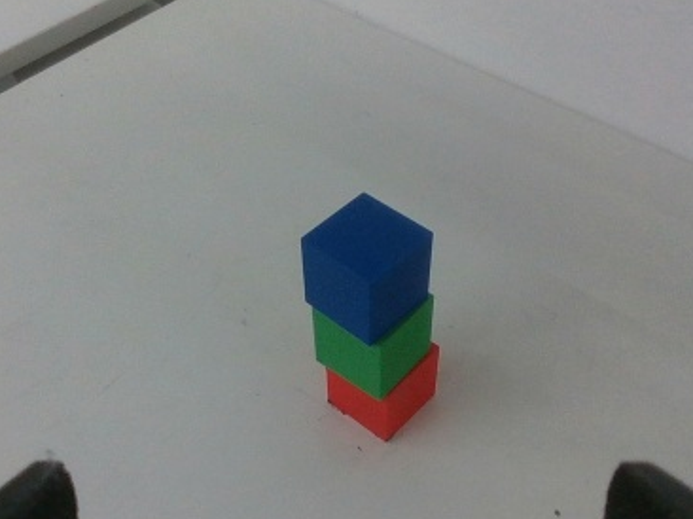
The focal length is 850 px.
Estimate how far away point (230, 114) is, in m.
0.773
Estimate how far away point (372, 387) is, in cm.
49.5
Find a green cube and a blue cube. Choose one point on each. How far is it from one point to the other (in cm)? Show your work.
Green cube: at (377, 364), depth ≈ 47.5 cm
Blue cube: at (364, 252), depth ≈ 43.9 cm
Difference in the image plane ≈ 6.1 cm
Depth difference = 47.5 - 43.9 = 3.6 cm
Total distance = √(difference in the image plane² + depth difference²) = √(6.1² + 3.6²) = 7.1 cm
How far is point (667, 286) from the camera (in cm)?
61.4
